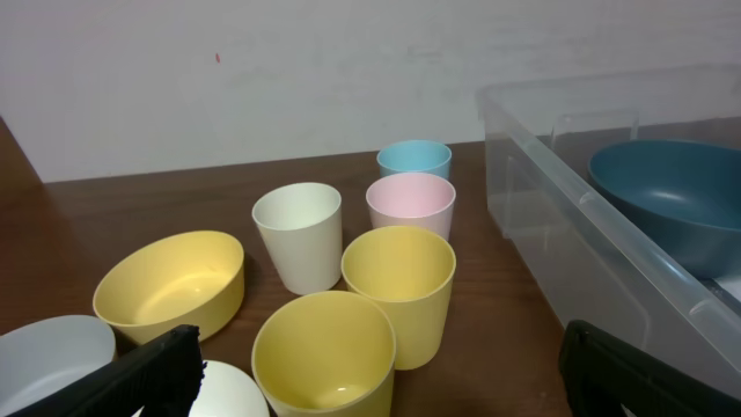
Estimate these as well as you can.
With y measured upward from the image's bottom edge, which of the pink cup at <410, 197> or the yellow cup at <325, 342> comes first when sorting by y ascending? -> the yellow cup
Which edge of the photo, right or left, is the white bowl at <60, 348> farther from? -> right
